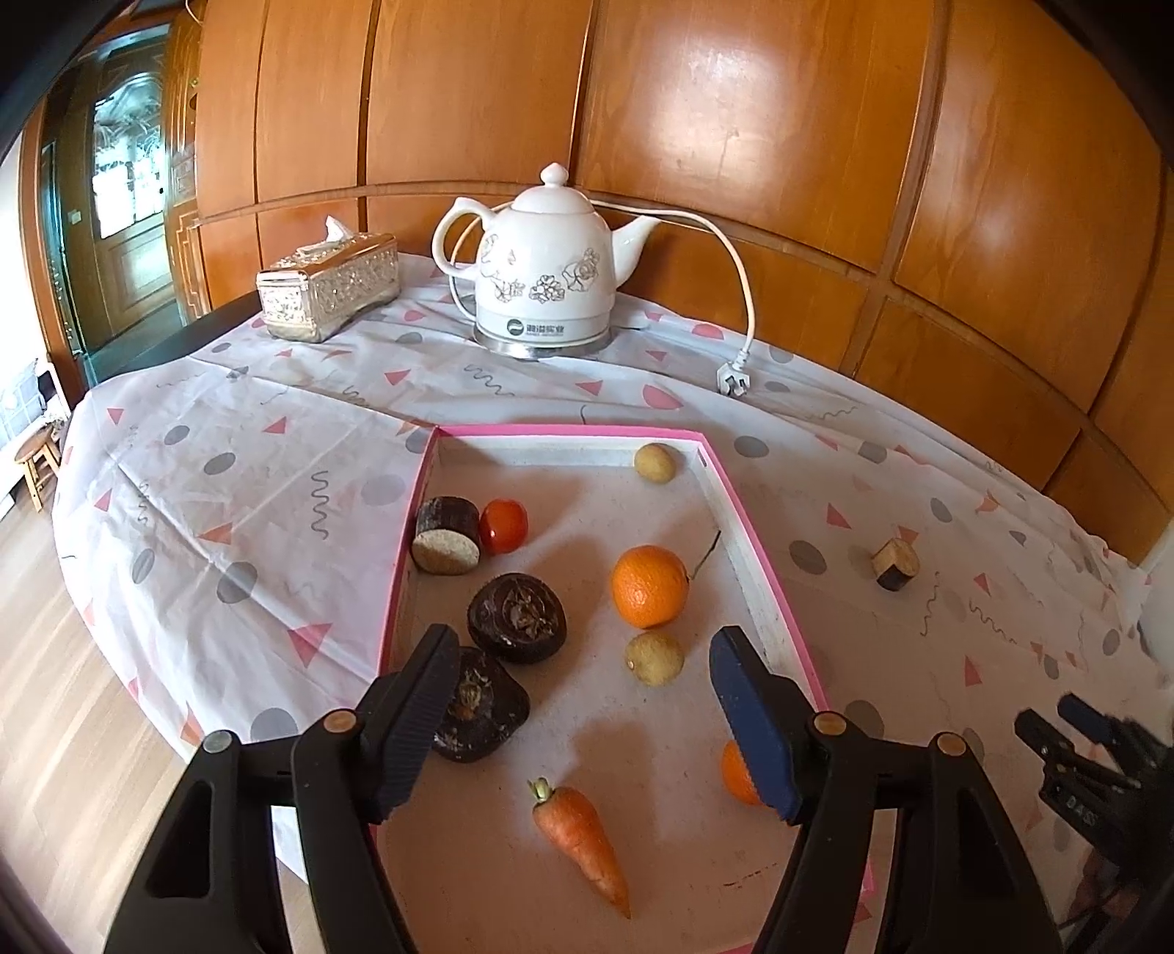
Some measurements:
nearer the camera? the silver embossed tissue box or the tray
Reply in plain English.
=> Of the two, the silver embossed tissue box and the tray, the one nearest the camera is the tray.
nearer the camera? the round orange located at [650, 581] or the small red tomato
Reply in plain English.
=> Of the two, the round orange located at [650, 581] and the small red tomato, the one nearest the camera is the round orange.
The small red tomato: how wide? A rough figure will do. Reply in plain English.
=> The small red tomato is roughly 1 inch across.
